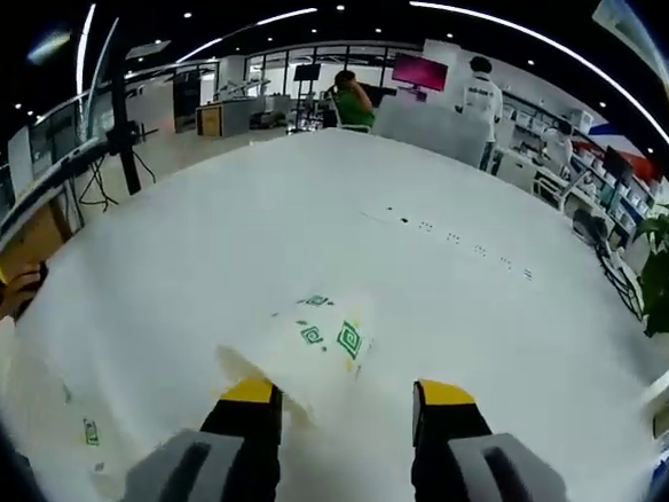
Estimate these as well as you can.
What depth would a depth sensor at the camera report for the red screen at pixel [419, 71]?
192 centimetres
The point at [430, 251] nearer to the lens than the point at [403, 62]? Reply YES or NO.
YES
How far are the red screen at pixel [419, 71] and the point at [198, 142] from each other?
392 centimetres
Can you tell how far the point at [207, 149] is from the camera?
324 centimetres
Let me know the depth of the point at [198, 142].
372 centimetres
